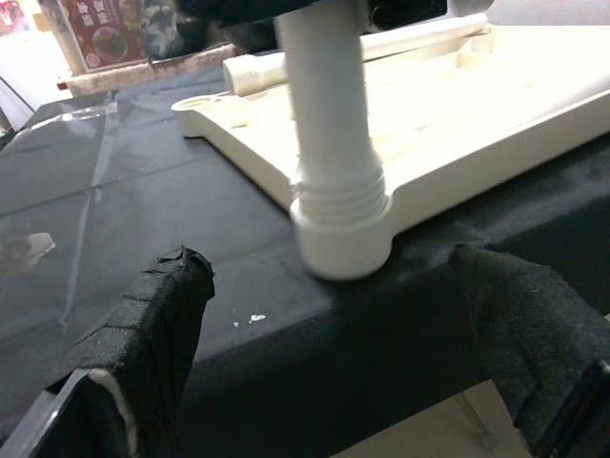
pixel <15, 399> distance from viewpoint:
17.8 centimeters
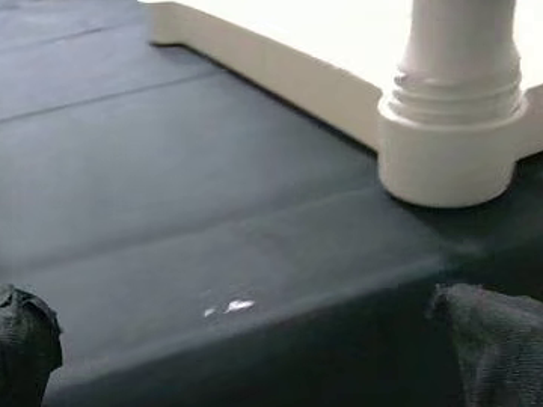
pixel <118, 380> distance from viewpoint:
18.1 centimeters
